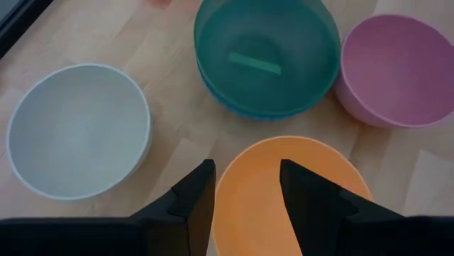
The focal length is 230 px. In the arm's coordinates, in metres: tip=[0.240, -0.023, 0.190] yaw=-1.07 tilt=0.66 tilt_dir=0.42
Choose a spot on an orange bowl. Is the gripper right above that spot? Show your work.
Orange bowl: at (250, 195)
Spot straight below the gripper: (229, 189)
Gap right in the picture ≈ 0.028 m
Gap up in the picture ≈ -0.005 m
Picture right, in the arm's axes = (cos(yaw), sin(yaw)) = (cos(-1.07), sin(-1.07)) = (0.480, -0.877)
Picture up, in the arm's axes = (-sin(yaw), cos(yaw)) = (0.877, 0.480)
Move = gap right × picture right + gap up × picture up = 0.028 × (0.480, -0.877) + (-0.005) × (0.877, 0.480) = (0.009, -0.027) m
Goal = tip + move = (0.240, -0.023) + (0.009, -0.027) = (0.249, -0.050) m
Length of the move = √(0.009² + (-0.027)²) = 0.028 m
Lined up (within 0.02 m)? 0.028 ≥ 0.02, so no
